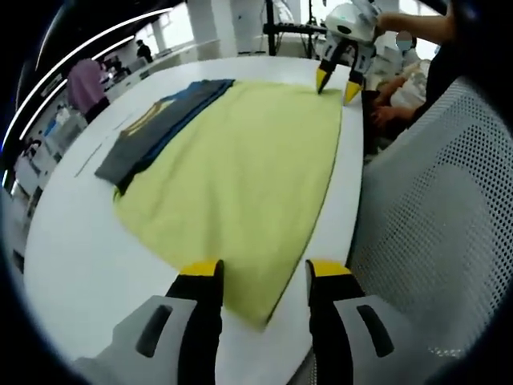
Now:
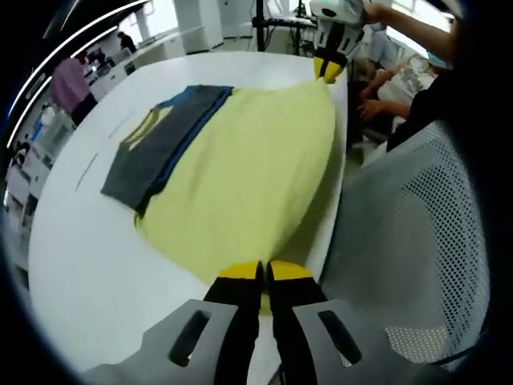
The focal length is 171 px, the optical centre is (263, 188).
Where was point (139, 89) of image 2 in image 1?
[148, 89]
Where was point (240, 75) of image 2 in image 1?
[247, 73]
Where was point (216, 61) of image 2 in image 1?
[225, 64]
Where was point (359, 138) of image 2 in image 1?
[373, 149]
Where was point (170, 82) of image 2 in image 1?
[178, 81]
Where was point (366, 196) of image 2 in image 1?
[392, 178]
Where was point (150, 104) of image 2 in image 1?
[155, 100]
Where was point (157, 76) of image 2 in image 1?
[167, 78]
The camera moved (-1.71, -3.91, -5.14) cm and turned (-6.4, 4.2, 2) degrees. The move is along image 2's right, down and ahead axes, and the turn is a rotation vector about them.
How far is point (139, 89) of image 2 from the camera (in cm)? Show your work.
In image 1: (148, 89)
Lens distortion: too large to triangulate
Depth: about 45.1 cm
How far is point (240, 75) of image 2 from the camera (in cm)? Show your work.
In image 1: (247, 73)
Lens distortion: too large to triangulate
Depth: about 39.4 cm
